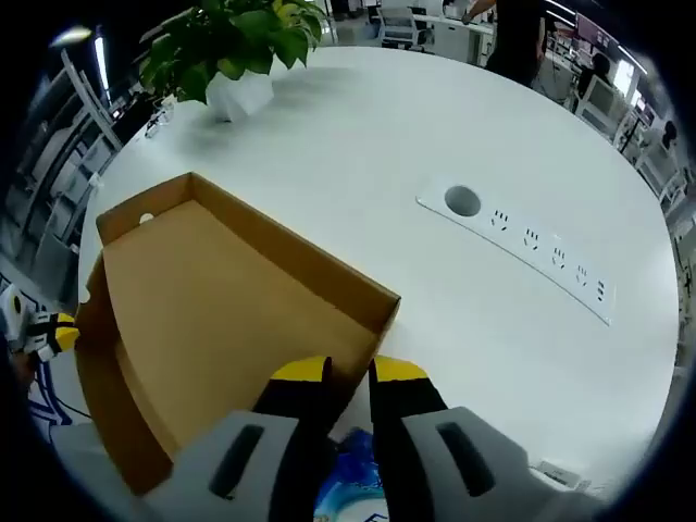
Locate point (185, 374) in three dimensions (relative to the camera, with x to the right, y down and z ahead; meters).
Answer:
(-0.123, 0.088, 0.122)

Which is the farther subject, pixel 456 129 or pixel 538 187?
pixel 456 129

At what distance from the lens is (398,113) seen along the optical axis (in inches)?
11.83

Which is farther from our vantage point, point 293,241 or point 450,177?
point 450,177

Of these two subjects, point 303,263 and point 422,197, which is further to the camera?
point 422,197

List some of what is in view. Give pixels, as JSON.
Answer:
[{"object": "blue pack", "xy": [352, 479]}]

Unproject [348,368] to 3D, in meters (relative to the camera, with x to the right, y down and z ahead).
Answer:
(0.000, 0.072, 0.137)

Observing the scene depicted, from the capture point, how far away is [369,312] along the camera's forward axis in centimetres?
15.2

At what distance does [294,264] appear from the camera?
17.7cm

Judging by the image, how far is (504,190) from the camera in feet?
0.70

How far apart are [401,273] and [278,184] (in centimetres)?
18.0

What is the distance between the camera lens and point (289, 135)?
0.31 m

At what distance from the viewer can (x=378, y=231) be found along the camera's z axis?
0.694ft

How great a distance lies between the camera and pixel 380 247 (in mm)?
204

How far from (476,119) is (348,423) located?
433 mm

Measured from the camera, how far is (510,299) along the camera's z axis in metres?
0.16

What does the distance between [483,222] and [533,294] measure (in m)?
0.09

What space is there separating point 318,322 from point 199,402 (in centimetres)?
11.1
